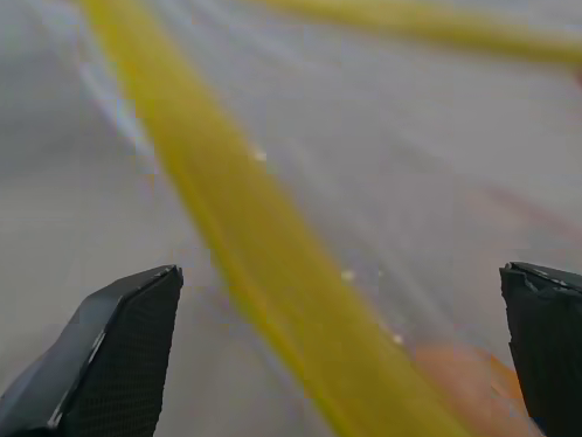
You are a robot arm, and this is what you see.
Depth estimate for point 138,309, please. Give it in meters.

0.077m

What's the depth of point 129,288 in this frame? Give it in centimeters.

8.0cm

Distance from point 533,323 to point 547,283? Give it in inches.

0.3in

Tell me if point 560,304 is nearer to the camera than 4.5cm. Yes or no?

No

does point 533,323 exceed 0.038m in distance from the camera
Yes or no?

Yes

